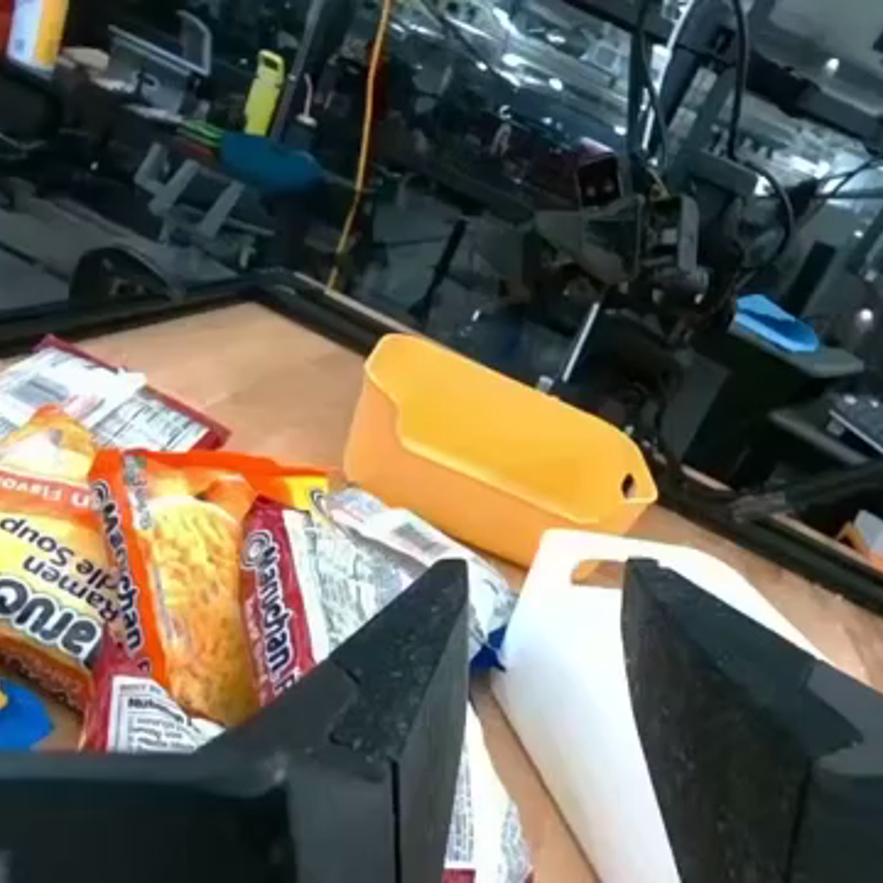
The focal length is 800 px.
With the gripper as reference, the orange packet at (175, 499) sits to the left.
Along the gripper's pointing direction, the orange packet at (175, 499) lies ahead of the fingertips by 17 centimeters.
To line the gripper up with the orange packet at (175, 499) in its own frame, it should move 12 centimeters to the left and 6 centimeters down.
